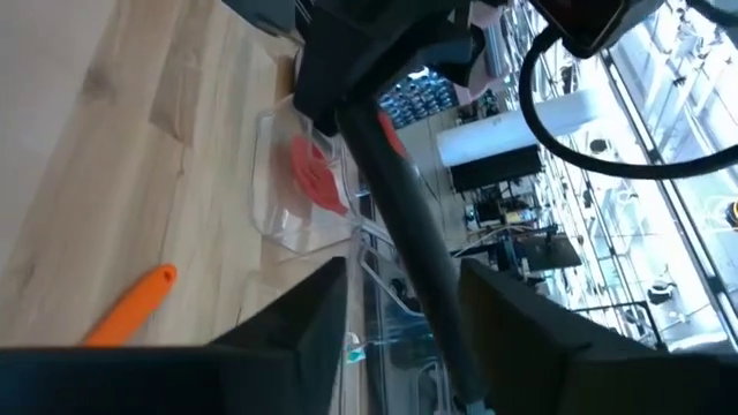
Operator: Give the depth of the spot at pixel column 678, row 123 relative to the camera.
Robot: 368 cm
Operator: Give the depth of the spot at pixel column 556, row 182 relative to the camera.
Robot: 439 cm
Operator: Give the depth of the spot at pixel column 602, row 209 relative to the camera.
Robot: 410 cm
